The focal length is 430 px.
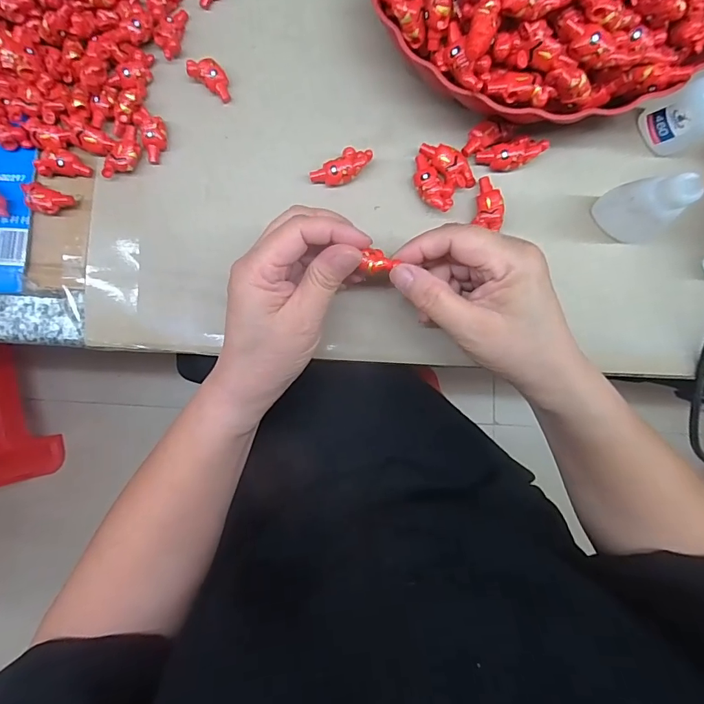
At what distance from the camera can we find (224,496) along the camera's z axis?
28.9 centimetres

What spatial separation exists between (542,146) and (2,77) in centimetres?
36.3

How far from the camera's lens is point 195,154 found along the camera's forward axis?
288 millimetres

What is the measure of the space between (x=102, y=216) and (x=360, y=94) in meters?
0.201

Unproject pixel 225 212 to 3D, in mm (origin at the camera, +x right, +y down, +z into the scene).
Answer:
(-88, -98, 288)

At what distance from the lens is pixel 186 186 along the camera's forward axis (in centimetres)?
28.7

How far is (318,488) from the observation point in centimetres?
32.5

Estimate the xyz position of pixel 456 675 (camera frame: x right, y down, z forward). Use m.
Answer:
(0.041, 0.126, 0.187)

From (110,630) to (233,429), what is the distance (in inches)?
5.46

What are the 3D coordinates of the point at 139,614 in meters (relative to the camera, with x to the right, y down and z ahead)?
(-0.127, 0.154, 0.267)

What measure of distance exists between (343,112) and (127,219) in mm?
168

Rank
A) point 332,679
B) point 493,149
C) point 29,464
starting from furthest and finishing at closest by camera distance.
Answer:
point 29,464 > point 493,149 > point 332,679

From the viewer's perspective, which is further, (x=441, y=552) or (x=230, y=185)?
(x=230, y=185)

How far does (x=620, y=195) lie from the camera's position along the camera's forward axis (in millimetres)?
258

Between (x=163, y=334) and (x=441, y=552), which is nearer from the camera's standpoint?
(x=441, y=552)

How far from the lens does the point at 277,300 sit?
0.230 m

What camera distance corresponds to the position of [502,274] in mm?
225

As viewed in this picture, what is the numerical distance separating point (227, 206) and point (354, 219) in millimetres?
89

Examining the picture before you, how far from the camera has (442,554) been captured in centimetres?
24.2

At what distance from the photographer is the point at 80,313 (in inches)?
11.53

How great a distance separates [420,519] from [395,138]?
24.9 cm

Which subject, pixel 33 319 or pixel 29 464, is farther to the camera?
pixel 29 464

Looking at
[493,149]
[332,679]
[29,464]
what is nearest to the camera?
[332,679]
